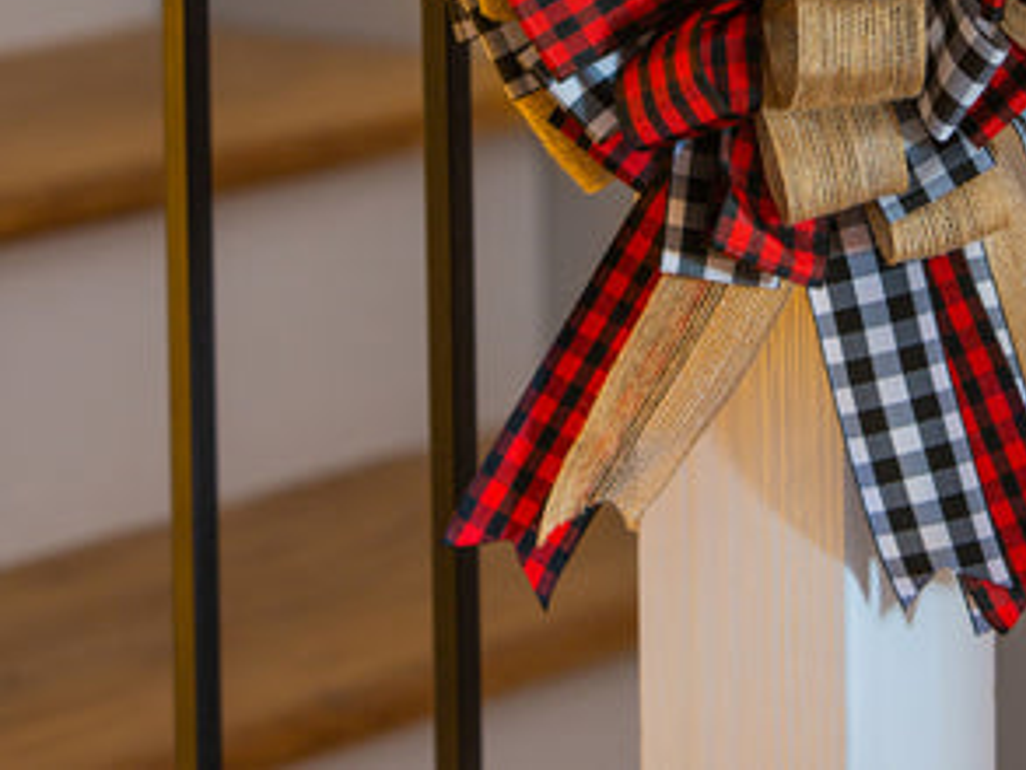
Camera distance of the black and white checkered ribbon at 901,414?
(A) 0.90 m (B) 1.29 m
B
